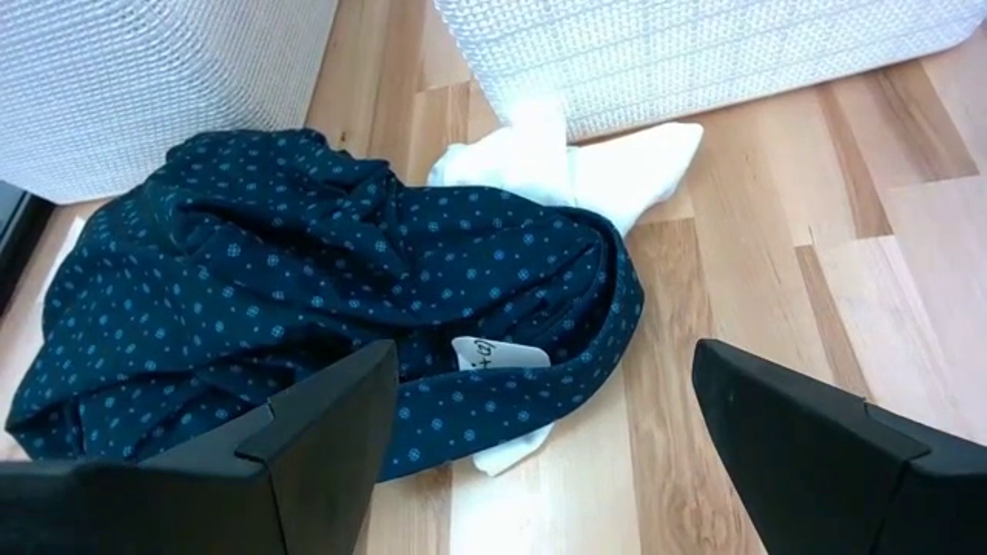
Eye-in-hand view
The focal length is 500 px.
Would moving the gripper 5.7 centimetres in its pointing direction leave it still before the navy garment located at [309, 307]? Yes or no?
Yes
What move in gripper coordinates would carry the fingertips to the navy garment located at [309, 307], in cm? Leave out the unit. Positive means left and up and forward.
8.9, -2.5, 9.3
